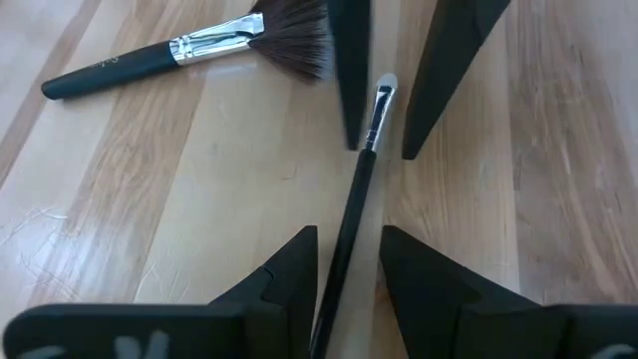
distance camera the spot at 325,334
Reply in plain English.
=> Maybe 8.9cm.
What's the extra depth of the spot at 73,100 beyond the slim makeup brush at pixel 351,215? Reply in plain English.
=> 4.1cm behind.
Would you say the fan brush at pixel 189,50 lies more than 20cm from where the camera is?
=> no
